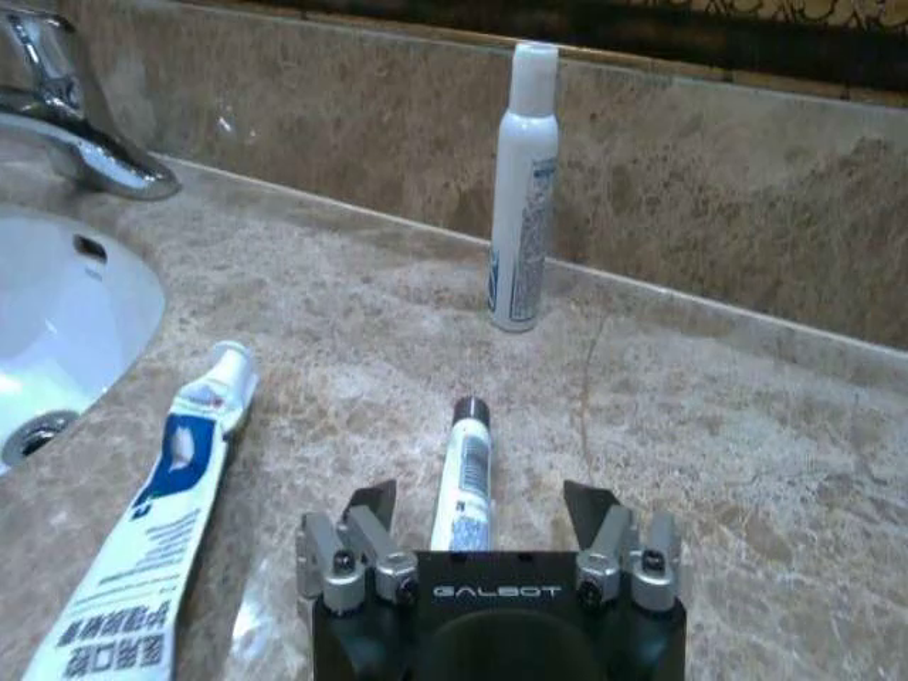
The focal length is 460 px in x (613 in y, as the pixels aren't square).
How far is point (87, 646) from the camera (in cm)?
15.8
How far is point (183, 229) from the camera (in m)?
0.415
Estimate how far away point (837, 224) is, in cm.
31.5
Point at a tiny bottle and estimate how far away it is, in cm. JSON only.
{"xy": [521, 189], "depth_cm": 28.6}
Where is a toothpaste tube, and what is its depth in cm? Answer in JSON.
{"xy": [149, 534], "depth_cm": 18.9}
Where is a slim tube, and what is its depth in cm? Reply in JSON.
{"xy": [464, 475], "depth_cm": 21.9}
